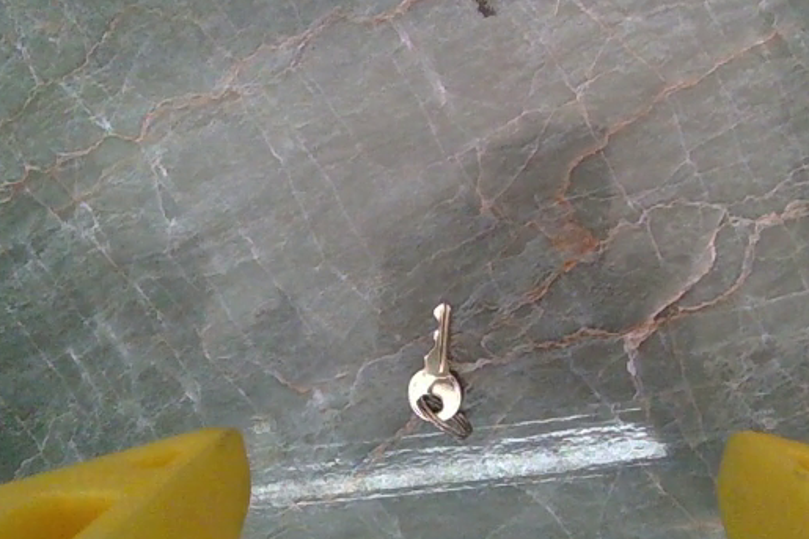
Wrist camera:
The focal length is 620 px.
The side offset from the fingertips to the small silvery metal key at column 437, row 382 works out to 12mm to the left.
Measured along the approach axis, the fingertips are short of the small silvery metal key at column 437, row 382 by 55mm.
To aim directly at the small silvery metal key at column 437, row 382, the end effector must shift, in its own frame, down.
